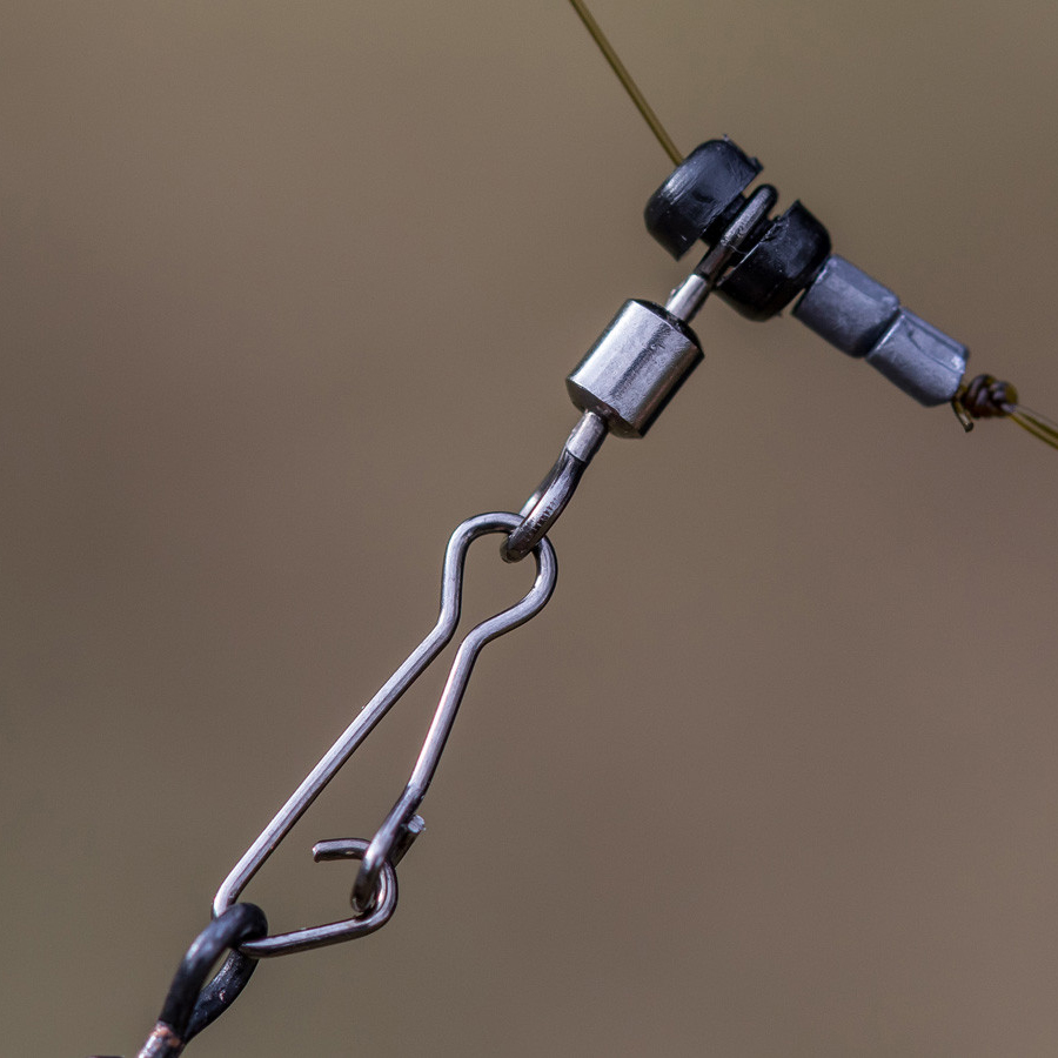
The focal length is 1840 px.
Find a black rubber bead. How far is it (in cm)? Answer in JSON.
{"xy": [700, 195], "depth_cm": 6.5}
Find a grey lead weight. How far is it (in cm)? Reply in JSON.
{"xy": [883, 332], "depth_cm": 6.6}
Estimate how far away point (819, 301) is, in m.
0.07
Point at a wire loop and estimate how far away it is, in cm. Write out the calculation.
Pixel: (354, 735)
Edge pixels: (276, 953), (520, 520)
Size in pixels = √((520 − 276)² + (953 − 520)²) = 497 px
Actual size ≈ 1.7 cm
Distance from the camera = focal length × actual size ÷ size in pixels = 1840 × 1.7 ÷ 497 = 6.3 cm
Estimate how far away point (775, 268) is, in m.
0.07
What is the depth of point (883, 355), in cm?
6.6
